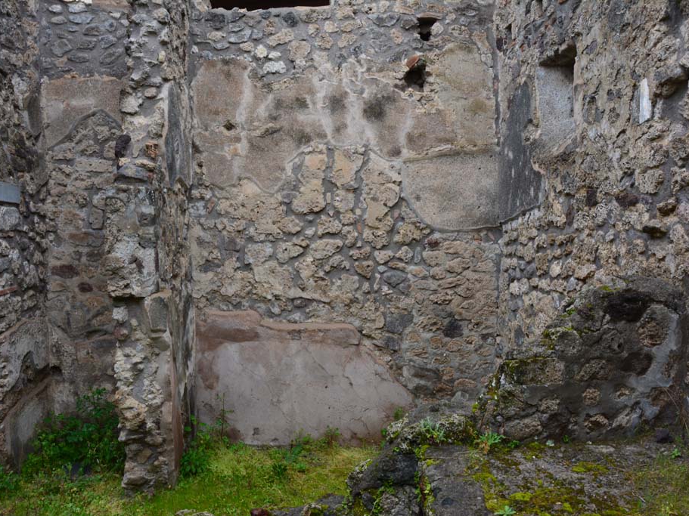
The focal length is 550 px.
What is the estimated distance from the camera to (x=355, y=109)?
14.7 feet

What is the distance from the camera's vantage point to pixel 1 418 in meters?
3.86

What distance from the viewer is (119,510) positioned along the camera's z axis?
11.7 ft

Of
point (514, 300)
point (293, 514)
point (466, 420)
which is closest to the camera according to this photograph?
point (466, 420)

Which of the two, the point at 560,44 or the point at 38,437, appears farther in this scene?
the point at 38,437

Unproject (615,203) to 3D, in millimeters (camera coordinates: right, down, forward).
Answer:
(1368, -275, 2736)

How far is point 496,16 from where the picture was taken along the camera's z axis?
4.40 m

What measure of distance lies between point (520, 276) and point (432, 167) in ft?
3.78

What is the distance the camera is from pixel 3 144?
13.1 feet

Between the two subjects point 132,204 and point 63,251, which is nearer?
point 132,204

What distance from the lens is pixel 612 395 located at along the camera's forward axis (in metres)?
2.29

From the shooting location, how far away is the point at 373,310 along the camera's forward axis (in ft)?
14.8

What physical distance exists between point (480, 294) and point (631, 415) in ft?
7.26

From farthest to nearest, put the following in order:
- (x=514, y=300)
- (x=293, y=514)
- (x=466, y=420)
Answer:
(x=514, y=300) → (x=293, y=514) → (x=466, y=420)

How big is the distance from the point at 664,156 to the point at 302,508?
2735 millimetres

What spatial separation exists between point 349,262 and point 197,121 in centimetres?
172

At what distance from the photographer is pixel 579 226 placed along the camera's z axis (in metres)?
3.07

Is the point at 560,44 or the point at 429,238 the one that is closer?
the point at 560,44

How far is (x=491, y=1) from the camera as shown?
446 centimetres

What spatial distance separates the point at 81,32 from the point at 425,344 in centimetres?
383

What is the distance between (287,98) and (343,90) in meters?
0.46

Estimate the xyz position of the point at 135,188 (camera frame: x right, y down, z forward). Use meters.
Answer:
(-1.39, -0.46, 3.65)

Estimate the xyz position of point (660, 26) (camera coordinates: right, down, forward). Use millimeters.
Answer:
(1392, -1022, 2380)
